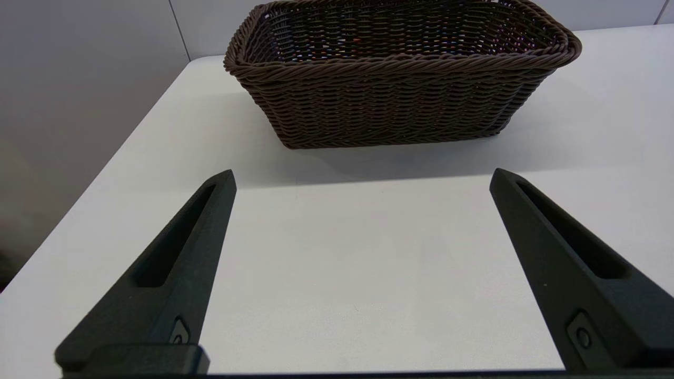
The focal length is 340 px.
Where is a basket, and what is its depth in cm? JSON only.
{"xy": [399, 89], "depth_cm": 28.3}
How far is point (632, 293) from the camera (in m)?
0.07
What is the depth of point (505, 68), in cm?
26.1
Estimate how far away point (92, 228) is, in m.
0.29
